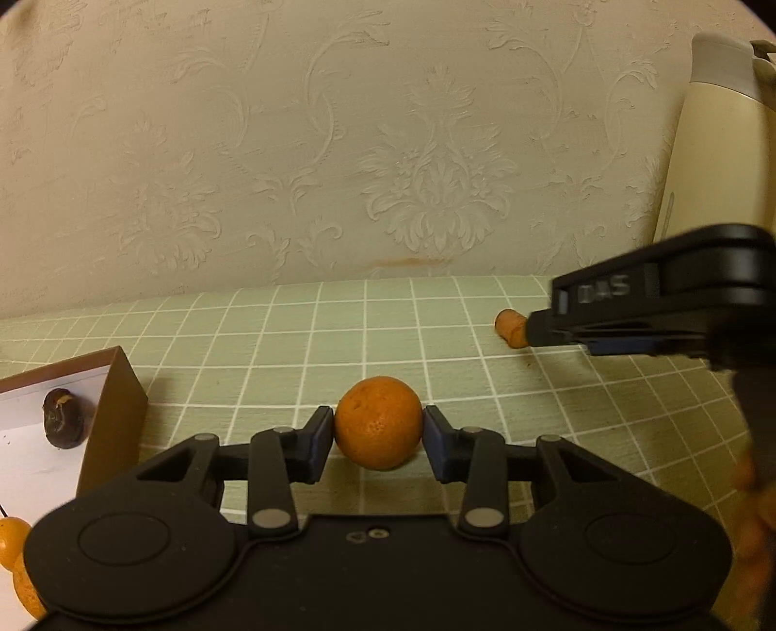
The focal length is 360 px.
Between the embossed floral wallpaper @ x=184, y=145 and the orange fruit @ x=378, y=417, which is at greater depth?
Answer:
the embossed floral wallpaper
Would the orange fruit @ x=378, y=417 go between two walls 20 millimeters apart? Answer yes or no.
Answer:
no
